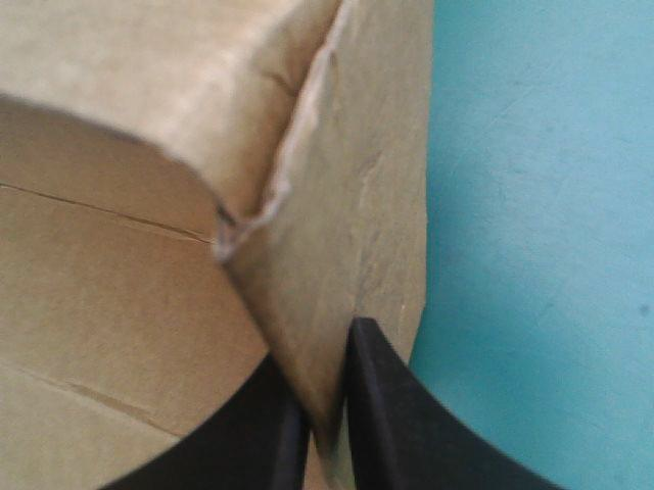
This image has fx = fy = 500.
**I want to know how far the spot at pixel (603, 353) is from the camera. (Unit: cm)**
22.2 cm

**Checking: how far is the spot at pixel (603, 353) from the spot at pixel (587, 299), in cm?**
2.4 cm

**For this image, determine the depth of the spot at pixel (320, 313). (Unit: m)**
0.090 m

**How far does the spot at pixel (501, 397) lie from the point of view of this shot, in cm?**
23.1 cm

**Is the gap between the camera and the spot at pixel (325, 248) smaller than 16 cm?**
yes

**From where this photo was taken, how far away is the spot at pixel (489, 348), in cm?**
23.6 cm

